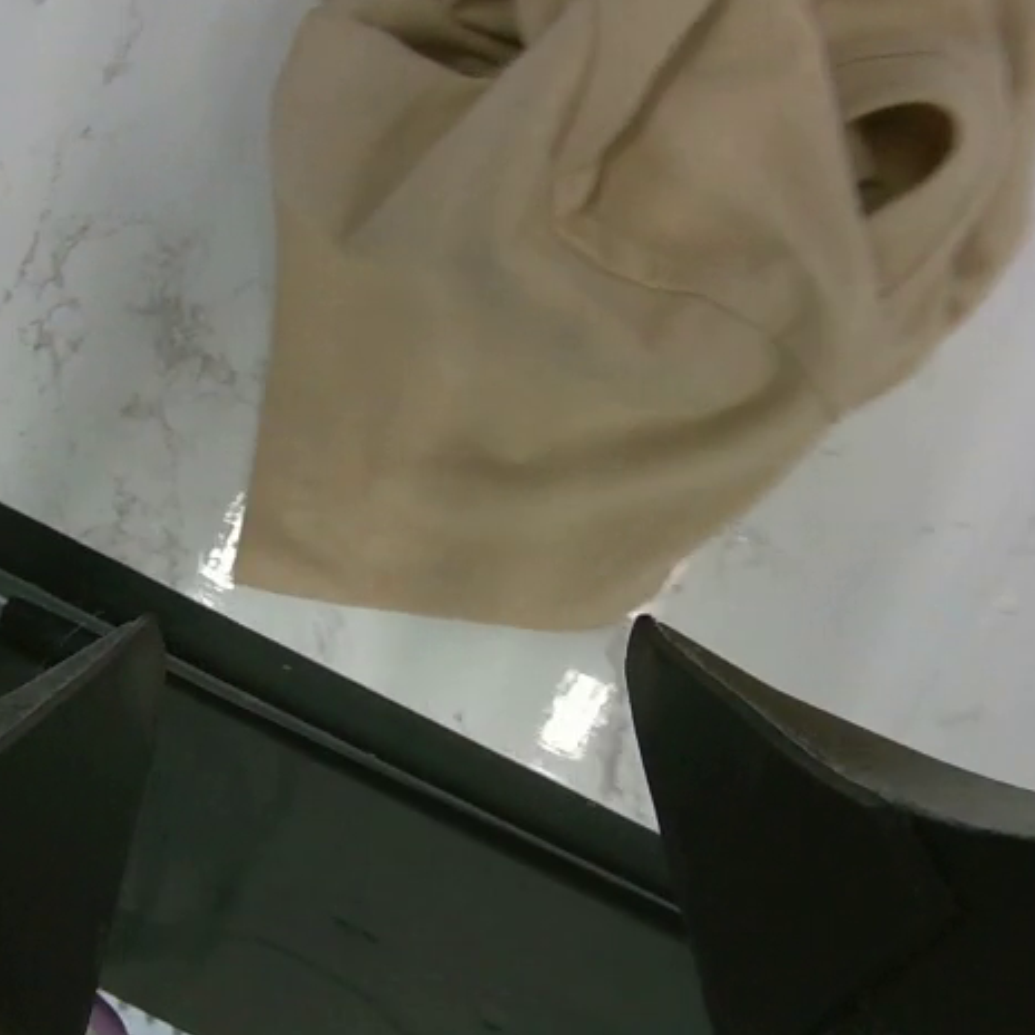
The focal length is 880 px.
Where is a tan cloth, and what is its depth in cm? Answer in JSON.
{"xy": [614, 237], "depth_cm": 18.8}
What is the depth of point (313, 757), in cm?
29.2
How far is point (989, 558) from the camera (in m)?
0.264
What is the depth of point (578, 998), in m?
0.293
